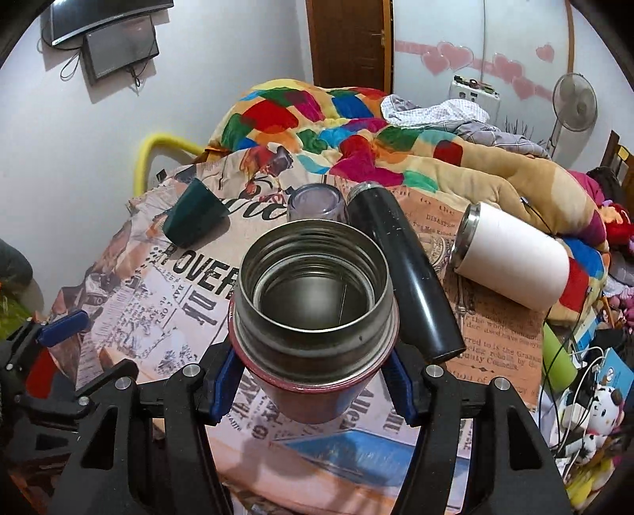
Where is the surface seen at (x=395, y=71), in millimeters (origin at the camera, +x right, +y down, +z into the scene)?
(683, -1511, 1415)

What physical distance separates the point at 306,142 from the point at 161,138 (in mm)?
956

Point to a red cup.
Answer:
[312, 332]

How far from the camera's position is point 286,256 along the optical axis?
0.354ft

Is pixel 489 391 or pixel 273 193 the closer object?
pixel 489 391

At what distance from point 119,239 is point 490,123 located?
201.5 centimetres

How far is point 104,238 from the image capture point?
3.096 ft

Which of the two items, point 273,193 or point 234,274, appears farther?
point 273,193

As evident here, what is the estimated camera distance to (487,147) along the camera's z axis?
0.472 m

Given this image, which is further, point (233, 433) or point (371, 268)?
point (233, 433)

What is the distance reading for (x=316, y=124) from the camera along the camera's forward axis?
0.716 meters

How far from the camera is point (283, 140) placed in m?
0.606

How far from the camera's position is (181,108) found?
44.11 inches

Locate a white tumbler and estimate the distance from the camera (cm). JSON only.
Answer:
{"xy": [511, 258], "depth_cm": 17.4}

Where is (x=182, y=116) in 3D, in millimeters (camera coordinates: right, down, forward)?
(-771, -890, 1159)

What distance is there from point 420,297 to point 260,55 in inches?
90.34

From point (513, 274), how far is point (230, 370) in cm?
24.9

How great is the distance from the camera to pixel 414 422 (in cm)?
6.1

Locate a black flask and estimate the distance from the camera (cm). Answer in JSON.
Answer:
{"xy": [403, 273], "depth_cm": 19.5}

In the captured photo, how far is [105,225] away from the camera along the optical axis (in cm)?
93.2
